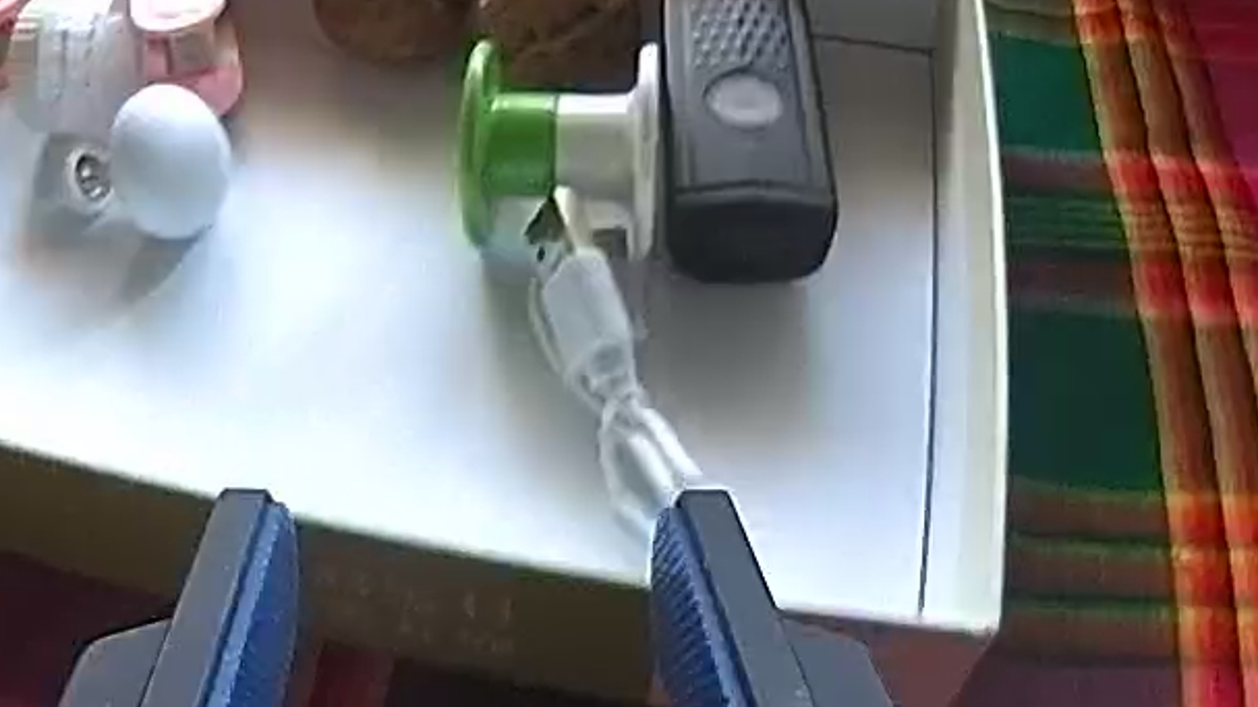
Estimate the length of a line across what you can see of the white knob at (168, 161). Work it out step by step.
True span: about 2.7 cm
Endpoints: (168, 83), (168, 243)
Span in the image = 243 - 83 = 160 px
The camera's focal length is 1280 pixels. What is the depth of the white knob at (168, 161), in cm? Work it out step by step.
Depth = focal length * true span / span in the image = 1280 * 2.7 / 160 = 21.6 cm
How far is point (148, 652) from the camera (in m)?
0.093
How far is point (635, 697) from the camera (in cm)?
15.3
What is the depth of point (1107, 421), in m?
0.180
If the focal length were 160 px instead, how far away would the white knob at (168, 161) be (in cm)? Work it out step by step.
Depth = focal length * true span / span in the image = 160 * 2.7 / 160 = 2.7 cm
